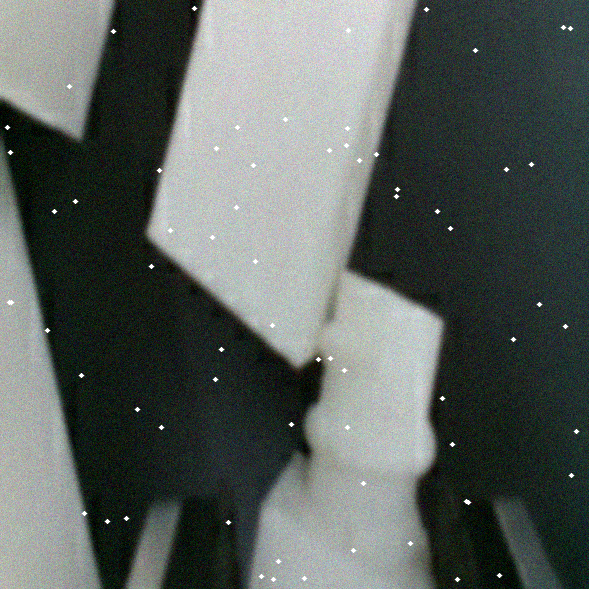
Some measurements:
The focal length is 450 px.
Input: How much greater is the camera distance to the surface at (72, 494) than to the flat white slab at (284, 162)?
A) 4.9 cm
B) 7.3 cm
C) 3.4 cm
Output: A
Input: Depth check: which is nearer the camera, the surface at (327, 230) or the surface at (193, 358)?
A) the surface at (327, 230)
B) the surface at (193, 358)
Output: A
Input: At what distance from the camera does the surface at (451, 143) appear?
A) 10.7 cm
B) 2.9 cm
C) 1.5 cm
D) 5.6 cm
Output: A
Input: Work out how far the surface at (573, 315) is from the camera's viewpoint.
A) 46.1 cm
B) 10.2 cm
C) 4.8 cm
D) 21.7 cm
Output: B
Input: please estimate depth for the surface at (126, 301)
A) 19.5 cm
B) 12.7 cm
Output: B
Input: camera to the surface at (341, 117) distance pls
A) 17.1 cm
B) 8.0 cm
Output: B
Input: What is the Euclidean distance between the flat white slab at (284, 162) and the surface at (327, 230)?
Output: 1.1 cm.
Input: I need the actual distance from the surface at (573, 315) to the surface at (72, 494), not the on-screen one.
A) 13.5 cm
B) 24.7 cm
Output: A
